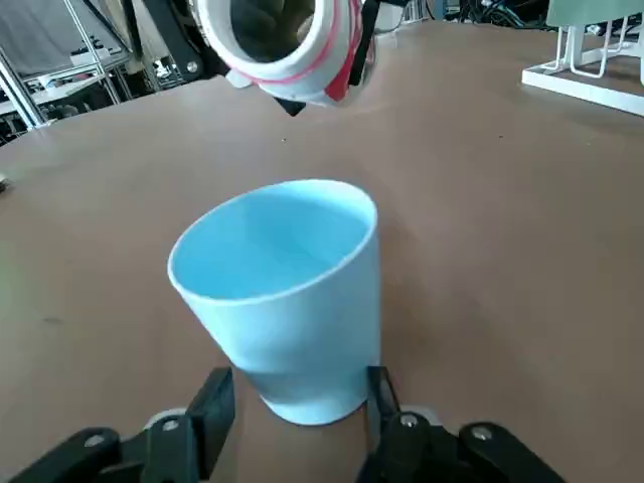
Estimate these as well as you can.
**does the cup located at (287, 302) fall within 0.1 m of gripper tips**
yes

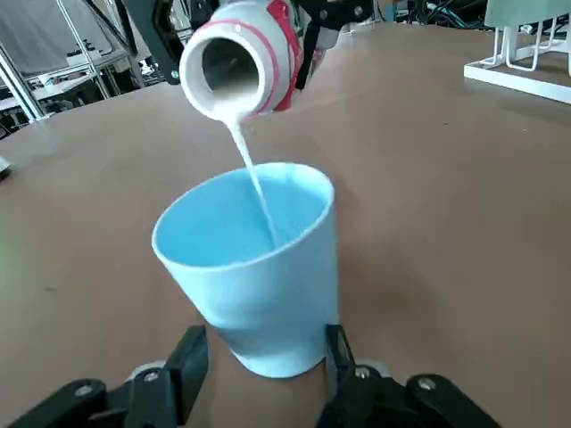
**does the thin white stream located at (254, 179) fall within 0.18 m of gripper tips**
yes

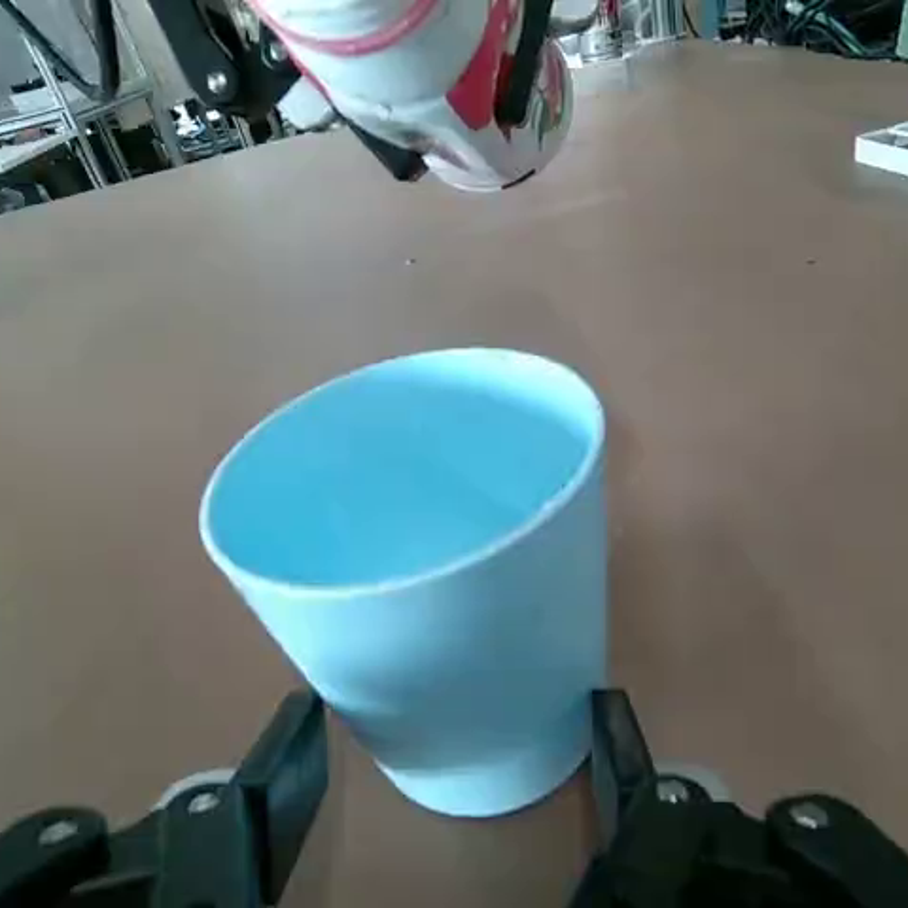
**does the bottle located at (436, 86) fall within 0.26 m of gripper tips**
yes

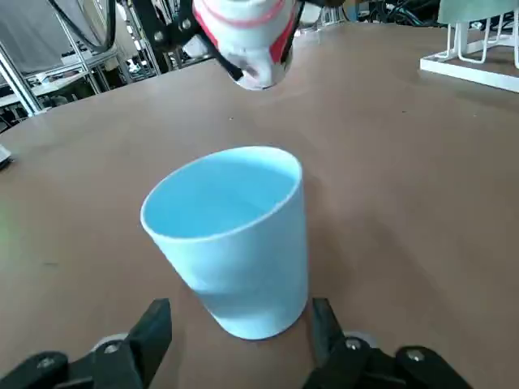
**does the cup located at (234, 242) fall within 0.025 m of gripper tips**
no

